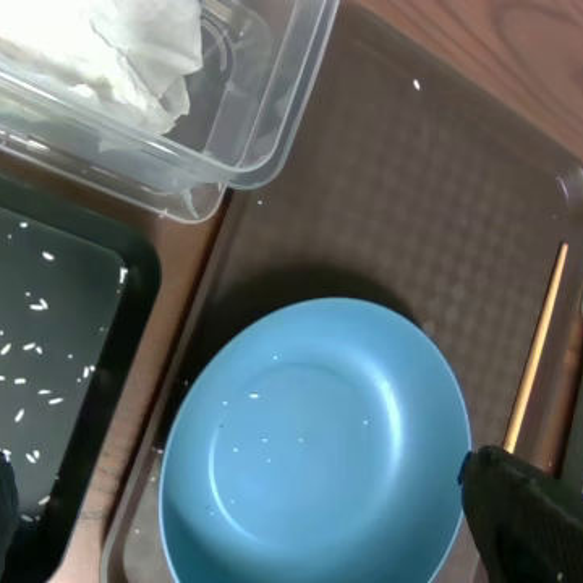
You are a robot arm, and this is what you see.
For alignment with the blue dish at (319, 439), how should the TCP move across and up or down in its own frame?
5.4 centimeters to the right / 16.2 centimeters down
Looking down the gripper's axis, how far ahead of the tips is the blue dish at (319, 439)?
19.2 centimeters
